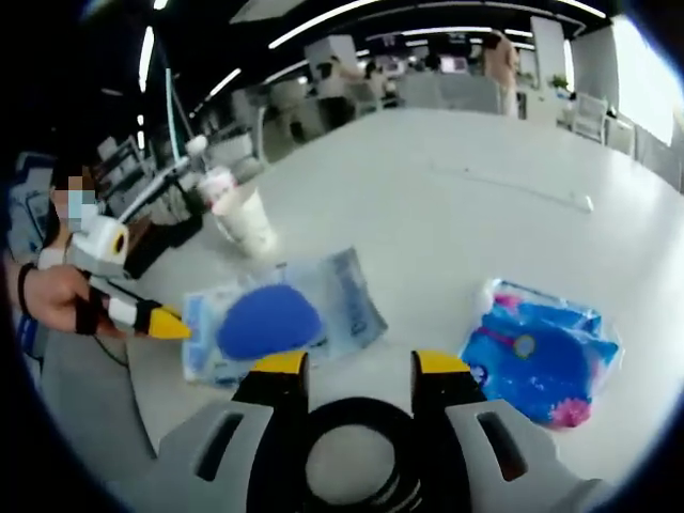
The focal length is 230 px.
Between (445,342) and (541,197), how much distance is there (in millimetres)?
269

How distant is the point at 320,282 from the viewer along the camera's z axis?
0.702 ft

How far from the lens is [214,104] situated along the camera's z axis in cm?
328.6

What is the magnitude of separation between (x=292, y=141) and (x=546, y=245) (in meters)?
4.20

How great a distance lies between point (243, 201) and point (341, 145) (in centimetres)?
37.8

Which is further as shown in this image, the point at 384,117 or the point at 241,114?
the point at 241,114

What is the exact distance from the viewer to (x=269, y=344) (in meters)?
0.17

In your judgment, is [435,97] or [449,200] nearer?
[449,200]

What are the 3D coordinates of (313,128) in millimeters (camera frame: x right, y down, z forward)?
(-663, -2174, 3593)

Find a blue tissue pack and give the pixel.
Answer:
[541, 361]

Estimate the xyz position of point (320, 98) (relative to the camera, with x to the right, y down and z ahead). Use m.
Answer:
(-0.433, -2.136, 2.654)

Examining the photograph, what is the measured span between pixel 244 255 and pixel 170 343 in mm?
167

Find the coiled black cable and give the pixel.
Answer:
[347,455]

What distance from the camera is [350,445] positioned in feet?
0.36

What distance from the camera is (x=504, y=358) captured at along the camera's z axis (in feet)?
0.39

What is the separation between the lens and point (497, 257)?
0.19 meters

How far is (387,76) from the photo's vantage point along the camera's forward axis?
2.57 metres

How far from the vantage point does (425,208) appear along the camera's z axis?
0.904 feet

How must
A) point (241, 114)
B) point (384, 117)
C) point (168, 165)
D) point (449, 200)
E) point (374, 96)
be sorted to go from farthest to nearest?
point (241, 114), point (374, 96), point (384, 117), point (168, 165), point (449, 200)
